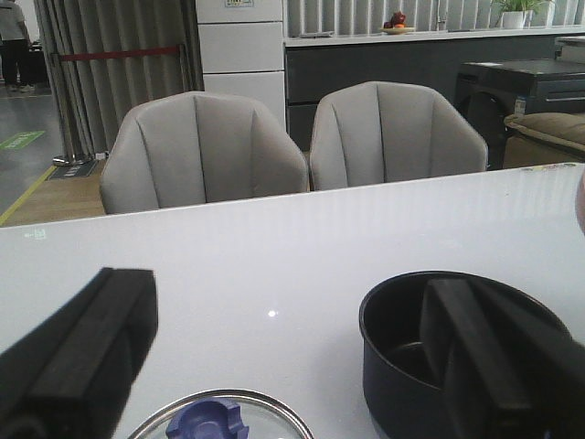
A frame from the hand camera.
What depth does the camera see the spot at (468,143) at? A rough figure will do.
approximately 1200 millimetres
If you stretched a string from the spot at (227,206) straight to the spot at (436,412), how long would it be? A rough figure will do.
approximately 618 millimetres
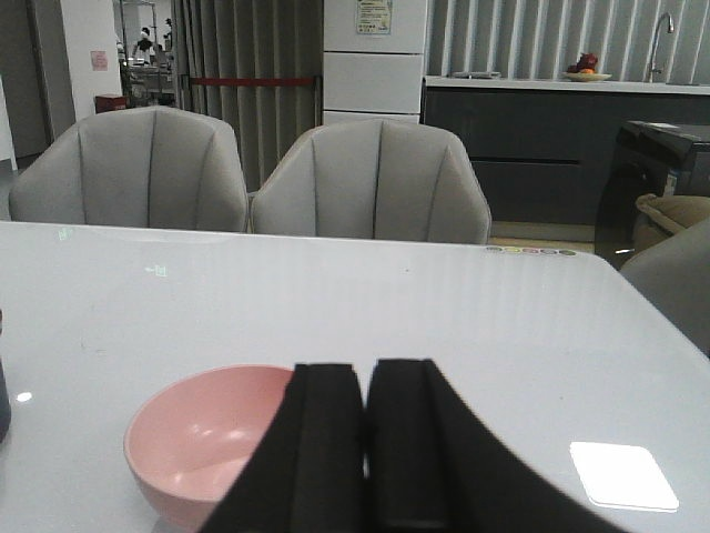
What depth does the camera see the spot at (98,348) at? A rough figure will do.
approximately 550 millimetres
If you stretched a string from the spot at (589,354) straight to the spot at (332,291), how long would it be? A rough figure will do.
approximately 309 millimetres
